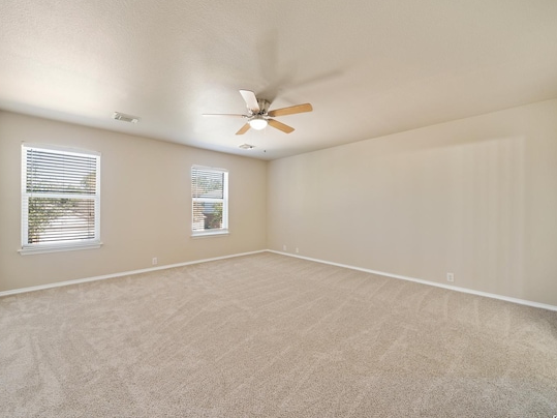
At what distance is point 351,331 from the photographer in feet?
8.38

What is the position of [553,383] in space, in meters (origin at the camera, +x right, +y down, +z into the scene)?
(1.99, 1.26, 1.90)

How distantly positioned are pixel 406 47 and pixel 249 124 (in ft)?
5.67

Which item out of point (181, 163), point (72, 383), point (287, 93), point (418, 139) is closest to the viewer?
point (72, 383)

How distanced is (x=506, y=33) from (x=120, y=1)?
9.04 feet

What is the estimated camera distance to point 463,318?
2913mm

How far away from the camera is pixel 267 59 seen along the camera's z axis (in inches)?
84.2

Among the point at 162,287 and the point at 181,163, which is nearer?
the point at 162,287

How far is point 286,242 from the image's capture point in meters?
6.33

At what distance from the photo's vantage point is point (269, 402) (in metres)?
1.60

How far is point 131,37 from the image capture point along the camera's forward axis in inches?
71.3

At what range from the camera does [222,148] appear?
5.30 m

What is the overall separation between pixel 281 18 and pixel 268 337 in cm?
267

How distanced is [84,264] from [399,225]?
5.38 metres

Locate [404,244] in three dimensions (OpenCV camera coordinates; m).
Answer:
(2.17, 0.62, 4.37)

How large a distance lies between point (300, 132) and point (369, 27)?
2.50 metres

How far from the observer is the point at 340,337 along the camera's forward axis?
243 centimetres

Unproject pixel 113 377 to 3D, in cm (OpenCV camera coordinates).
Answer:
(-124, 125, 175)

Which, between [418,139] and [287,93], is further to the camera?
[418,139]

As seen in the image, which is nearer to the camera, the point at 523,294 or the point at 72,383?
the point at 72,383

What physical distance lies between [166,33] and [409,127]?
3.84 meters

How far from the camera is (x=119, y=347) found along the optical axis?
2.13 meters

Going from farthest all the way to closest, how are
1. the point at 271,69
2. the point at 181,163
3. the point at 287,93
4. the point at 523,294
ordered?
the point at 181,163 → the point at 523,294 → the point at 287,93 → the point at 271,69
